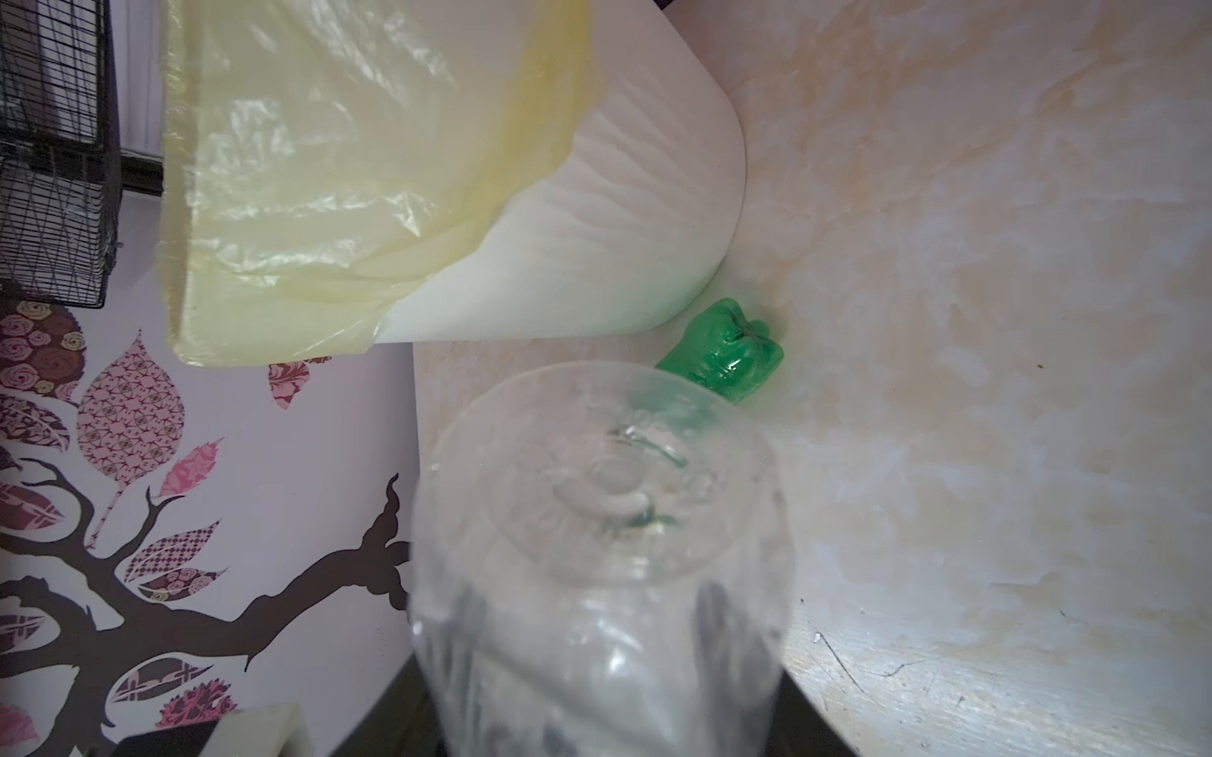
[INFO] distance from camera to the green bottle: 27.2 centimetres
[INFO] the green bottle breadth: 6.0 centimetres
